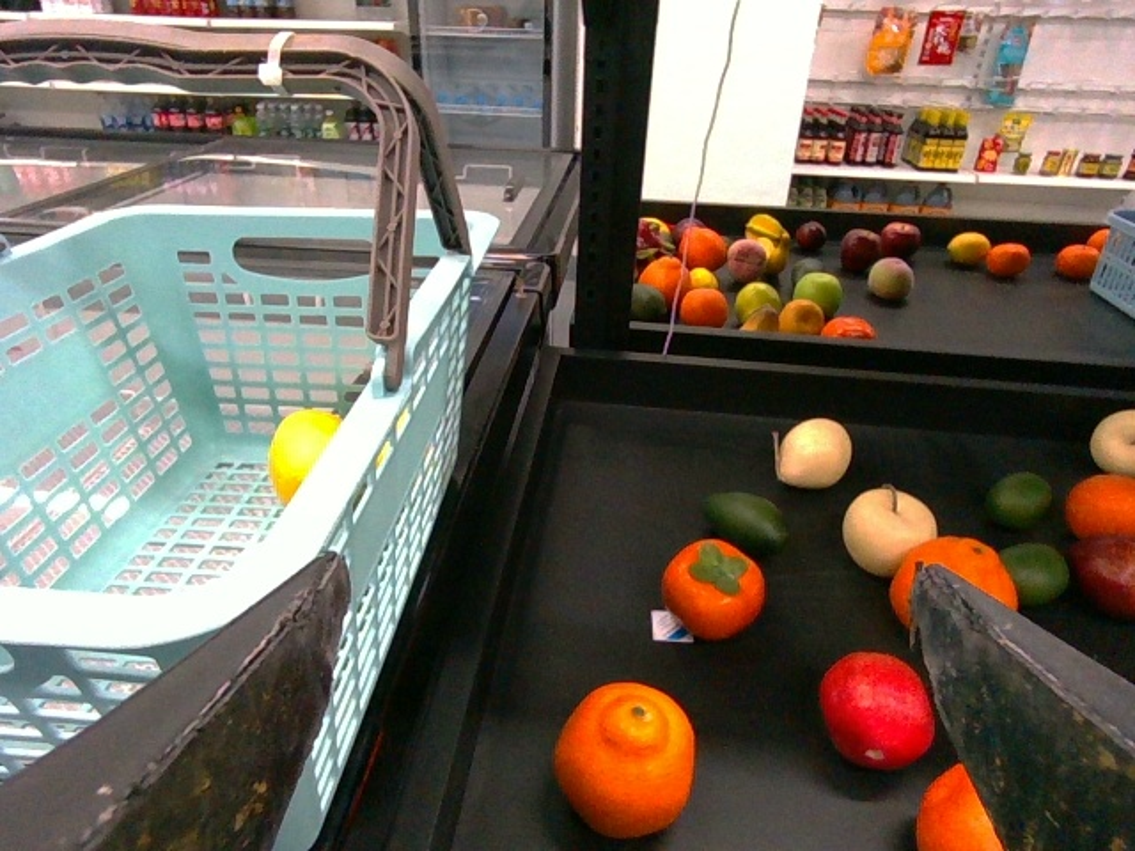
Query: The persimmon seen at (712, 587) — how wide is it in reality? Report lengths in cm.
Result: 8.5 cm or so.
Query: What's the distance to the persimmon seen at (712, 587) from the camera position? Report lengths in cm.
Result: It's 58.9 cm away.
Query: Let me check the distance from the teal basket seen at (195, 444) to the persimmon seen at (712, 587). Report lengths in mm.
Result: Approximately 427 mm.
